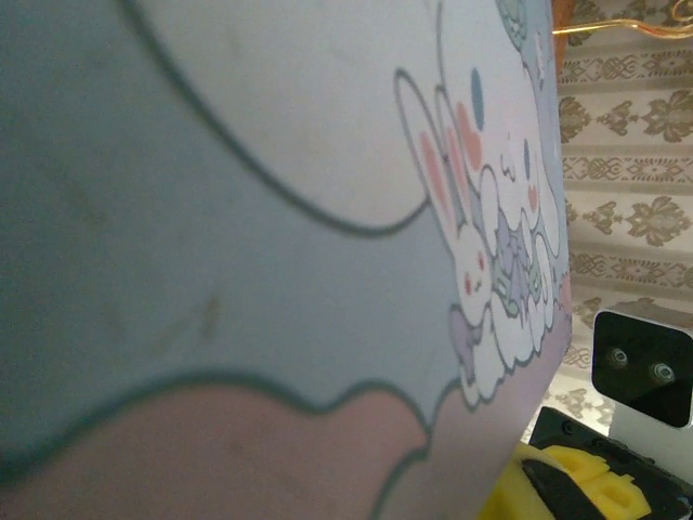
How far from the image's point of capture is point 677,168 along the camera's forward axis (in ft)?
1.844

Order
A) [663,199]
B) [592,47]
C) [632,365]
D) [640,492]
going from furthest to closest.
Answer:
[592,47]
[663,199]
[632,365]
[640,492]

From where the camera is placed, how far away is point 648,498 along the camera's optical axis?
0.148 metres

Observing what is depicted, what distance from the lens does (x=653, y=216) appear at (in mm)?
577

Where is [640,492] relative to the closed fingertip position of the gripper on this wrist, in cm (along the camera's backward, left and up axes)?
(-5.7, -10.3, -4.9)

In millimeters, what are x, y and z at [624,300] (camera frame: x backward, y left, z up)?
(-598, -392, -57)

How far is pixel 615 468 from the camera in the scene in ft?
0.545

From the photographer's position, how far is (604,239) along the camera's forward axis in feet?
1.996

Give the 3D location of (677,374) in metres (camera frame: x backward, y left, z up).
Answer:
(-0.166, -0.130, -0.045)

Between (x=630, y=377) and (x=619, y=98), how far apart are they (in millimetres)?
565

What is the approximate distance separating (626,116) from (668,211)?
0.477ft

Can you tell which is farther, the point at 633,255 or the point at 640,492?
the point at 633,255

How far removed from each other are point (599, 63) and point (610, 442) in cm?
61.1

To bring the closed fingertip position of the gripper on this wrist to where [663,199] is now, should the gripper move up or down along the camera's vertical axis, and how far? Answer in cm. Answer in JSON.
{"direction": "up", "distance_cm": 11.8}

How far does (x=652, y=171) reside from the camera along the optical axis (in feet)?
1.891

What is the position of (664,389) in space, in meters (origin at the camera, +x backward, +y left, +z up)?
(-0.170, -0.128, -0.052)

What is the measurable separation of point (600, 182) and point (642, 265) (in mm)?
132

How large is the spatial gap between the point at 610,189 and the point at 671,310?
0.186 metres

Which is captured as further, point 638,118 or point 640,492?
point 638,118

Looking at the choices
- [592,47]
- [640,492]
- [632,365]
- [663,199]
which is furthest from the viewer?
[592,47]

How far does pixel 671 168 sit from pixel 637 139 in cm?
6.0

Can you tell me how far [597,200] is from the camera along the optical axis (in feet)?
2.007

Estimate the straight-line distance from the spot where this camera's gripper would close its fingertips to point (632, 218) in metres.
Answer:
0.642

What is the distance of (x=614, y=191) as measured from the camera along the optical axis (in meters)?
0.600

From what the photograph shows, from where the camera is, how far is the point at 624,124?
591mm
